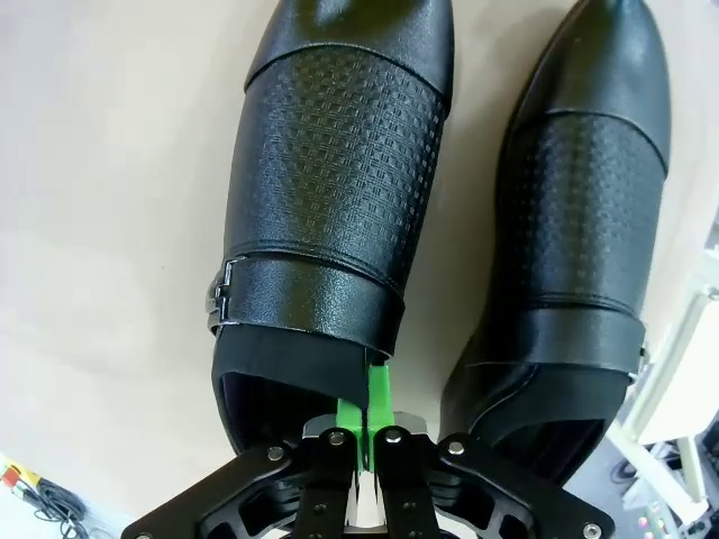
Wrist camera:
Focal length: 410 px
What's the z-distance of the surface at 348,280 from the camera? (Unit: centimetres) I'd say 13.0 cm.
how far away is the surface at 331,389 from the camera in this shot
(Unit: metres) About 0.118 m.
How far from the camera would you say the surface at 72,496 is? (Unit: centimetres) Its depth is about 66.2 cm.
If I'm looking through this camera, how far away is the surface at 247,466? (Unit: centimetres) Somewhere near 9.2 cm.
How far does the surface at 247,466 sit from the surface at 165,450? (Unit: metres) approx 0.275 m
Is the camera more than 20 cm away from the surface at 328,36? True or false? False.
